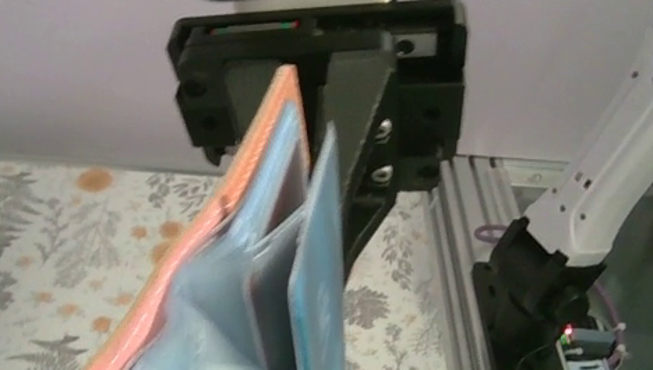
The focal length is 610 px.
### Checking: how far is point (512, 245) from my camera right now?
Looks like 22.2 in.

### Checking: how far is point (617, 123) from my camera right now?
Looks like 19.0 in.

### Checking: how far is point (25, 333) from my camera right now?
Looks like 23.2 in.

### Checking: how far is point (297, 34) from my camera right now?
Looks like 7.8 in.

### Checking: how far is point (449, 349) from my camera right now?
Looks like 24.7 in.

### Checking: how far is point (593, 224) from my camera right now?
Looks like 19.7 in.

